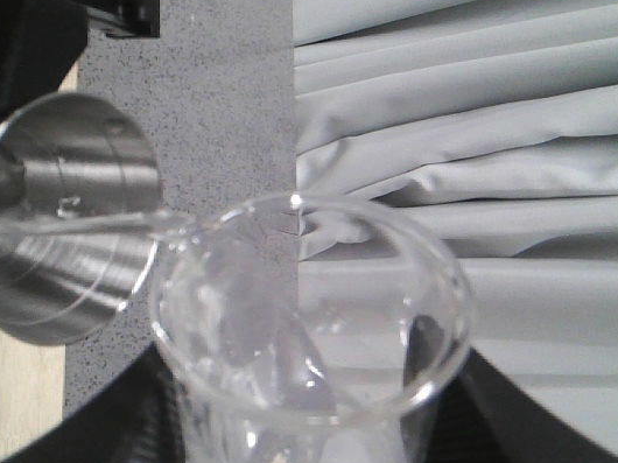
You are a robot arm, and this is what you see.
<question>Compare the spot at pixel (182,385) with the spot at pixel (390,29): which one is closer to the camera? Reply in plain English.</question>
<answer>Should be the spot at pixel (182,385).</answer>
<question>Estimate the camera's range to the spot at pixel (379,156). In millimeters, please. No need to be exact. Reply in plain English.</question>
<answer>About 561 mm from the camera.</answer>
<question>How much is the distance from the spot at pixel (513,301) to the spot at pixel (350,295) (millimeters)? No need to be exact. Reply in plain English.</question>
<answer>About 401 mm, straight-line.</answer>
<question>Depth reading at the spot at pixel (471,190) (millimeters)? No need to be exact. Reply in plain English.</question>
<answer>518 mm from the camera.</answer>
